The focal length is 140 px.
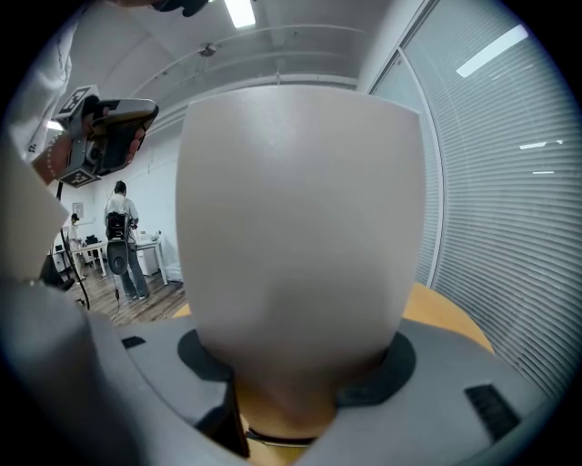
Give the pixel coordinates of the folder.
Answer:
(299, 227)

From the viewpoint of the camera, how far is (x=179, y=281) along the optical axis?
187.2cm

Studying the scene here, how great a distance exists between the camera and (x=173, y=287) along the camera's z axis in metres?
1.747

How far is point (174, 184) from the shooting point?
195.2 centimetres

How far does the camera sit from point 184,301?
1432 millimetres
